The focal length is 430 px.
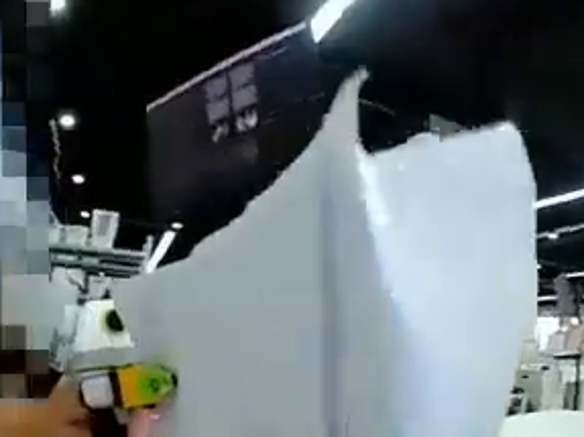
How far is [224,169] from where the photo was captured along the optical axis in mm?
1004

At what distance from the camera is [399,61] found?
9.454 feet

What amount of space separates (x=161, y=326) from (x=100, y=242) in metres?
4.79

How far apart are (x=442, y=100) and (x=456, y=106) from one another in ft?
0.49

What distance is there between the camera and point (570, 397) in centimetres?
296.5

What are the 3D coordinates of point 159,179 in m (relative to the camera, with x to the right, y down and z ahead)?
(-0.364, -0.116, 1.149)

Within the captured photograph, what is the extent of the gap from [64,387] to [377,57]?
298.0 centimetres

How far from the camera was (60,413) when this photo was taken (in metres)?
0.31

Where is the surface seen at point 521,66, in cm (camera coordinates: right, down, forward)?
(159.5, -116.7, 262.3)

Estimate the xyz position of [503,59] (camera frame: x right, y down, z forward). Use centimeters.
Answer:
(144.5, -118.4, 262.3)

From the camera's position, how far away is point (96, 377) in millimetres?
273

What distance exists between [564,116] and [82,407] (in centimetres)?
376.7

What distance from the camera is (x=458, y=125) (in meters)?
3.45

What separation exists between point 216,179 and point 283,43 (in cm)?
35.7

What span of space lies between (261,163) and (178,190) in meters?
0.28

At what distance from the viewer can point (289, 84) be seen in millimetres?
902

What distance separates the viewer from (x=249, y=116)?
3.167ft

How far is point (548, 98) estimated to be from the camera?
9.366 feet
